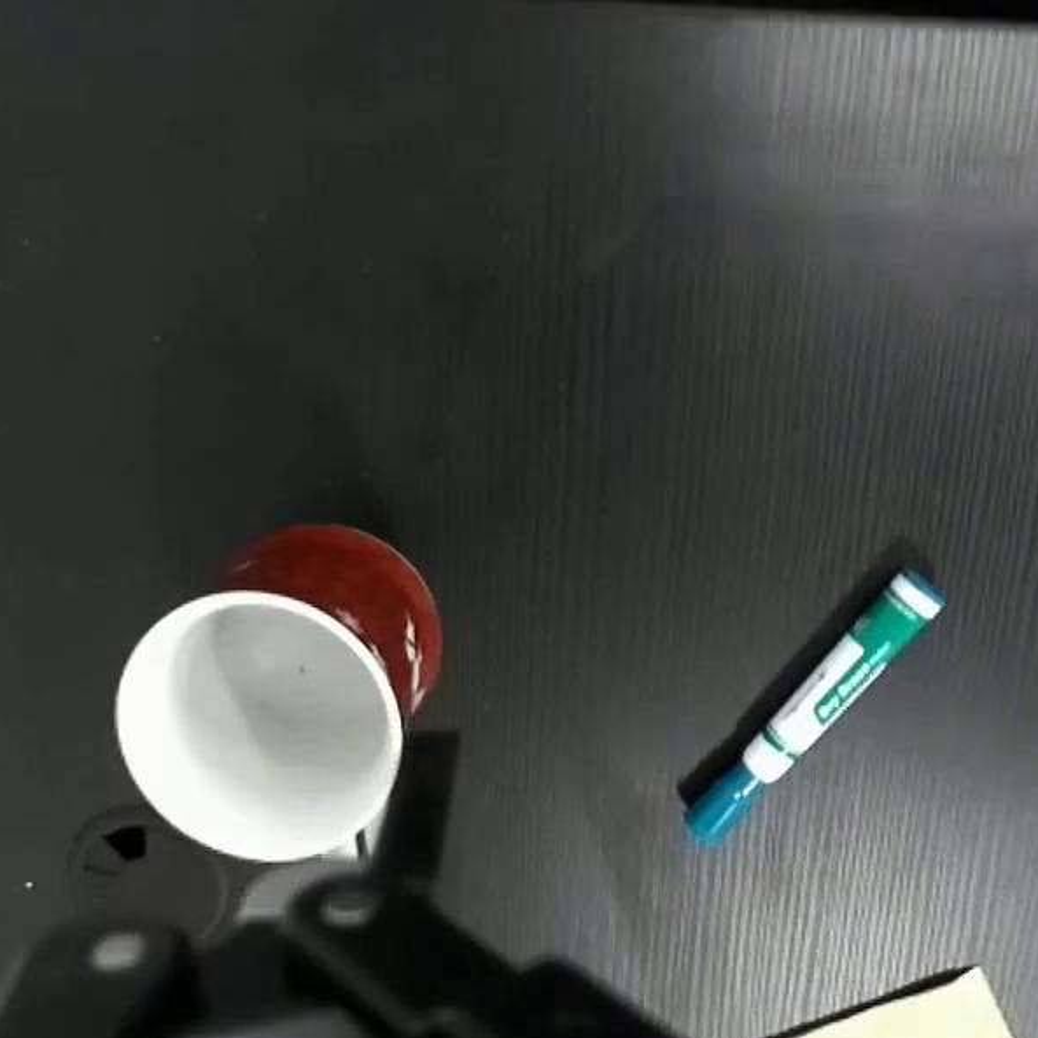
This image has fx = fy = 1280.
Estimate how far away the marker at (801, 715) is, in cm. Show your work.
Physical size ≈ 12.9 cm
Endpoints: (692, 832), (926, 584)
Size in pixels = sqrt((926 - 692)^2 + (832 - 584)^2) = 341 px
Distance from the camera = focal length * physical size / size in pixels = 1280 * 12.9 / 341 = 48.4 cm
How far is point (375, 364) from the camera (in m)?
0.46
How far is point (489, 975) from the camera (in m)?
0.10
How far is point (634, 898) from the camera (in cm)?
52.4
